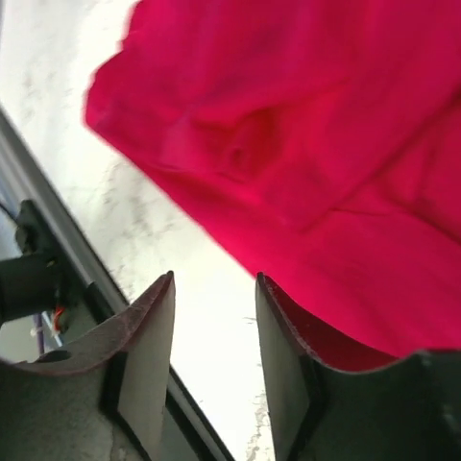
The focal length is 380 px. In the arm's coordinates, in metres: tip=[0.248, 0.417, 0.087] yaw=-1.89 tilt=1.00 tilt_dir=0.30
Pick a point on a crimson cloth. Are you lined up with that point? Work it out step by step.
Crimson cloth: pixel (341, 139)
Where the gripper would land, going straight down: (295, 260)
Offset right in the picture ≈ 0.027 m
Offset up in the picture ≈ 0.058 m
Picture right, in the arm's axes = (cos(yaw), sin(yaw)) = (cos(-1.89), sin(-1.89)) = (-0.314, -0.949)
Picture up, in the arm's axes = (-sin(yaw), cos(yaw)) = (0.949, -0.314)
Move = offset right × picture right + offset up × picture up = 0.027 × (-0.314, -0.949) + 0.058 × (0.949, -0.314) = (0.047, -0.044) m
New position = tip + move = (0.248, 0.417) + (0.047, -0.044) = (0.295, 0.373) m
Length of the move = √(0.047² + (-0.044)²) = 0.064 m
Lined up (within 0.02 m)? 0.064 ≥ 0.02, so no
